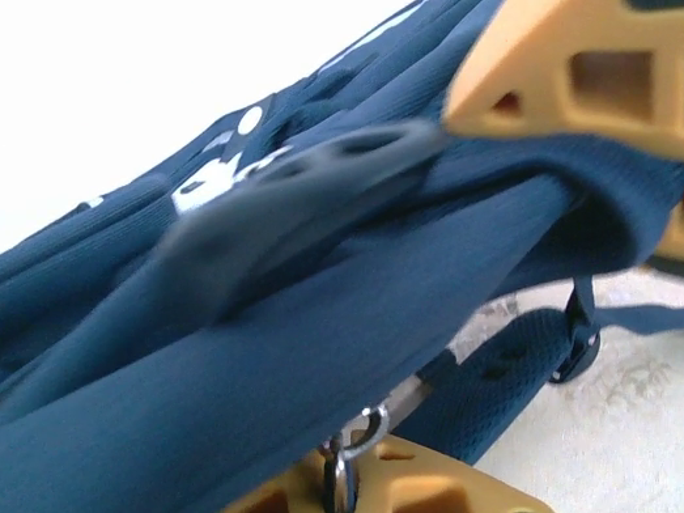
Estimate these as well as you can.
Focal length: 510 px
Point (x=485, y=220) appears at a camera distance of 7 cm.
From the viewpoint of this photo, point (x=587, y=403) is 28 cm away.
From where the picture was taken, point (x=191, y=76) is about 49 cm away.
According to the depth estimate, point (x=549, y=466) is 26 cm from the camera.
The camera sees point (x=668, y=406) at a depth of 28 cm.
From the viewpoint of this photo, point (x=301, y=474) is 7 cm away.
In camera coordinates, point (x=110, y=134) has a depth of 48 cm.
